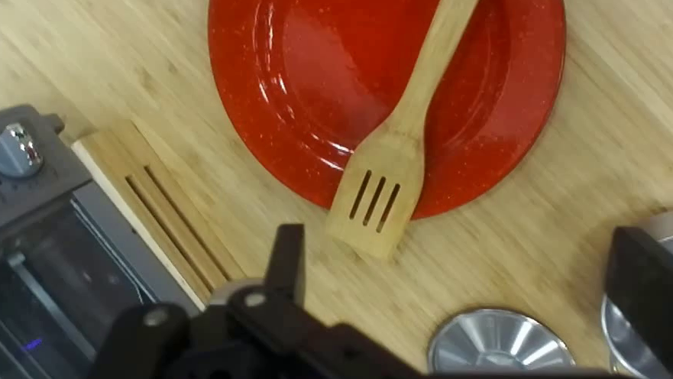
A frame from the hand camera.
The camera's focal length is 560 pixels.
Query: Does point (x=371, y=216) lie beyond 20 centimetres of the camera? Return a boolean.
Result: True
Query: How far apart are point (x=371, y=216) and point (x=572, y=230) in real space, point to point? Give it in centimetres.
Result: 15.0 centimetres.
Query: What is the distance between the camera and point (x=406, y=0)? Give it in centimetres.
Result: 39.0 centimetres.
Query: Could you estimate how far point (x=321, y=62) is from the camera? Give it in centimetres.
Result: 43.0 centimetres.
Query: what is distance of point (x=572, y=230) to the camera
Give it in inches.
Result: 16.2 inches.
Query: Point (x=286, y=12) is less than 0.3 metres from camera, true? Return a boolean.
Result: False
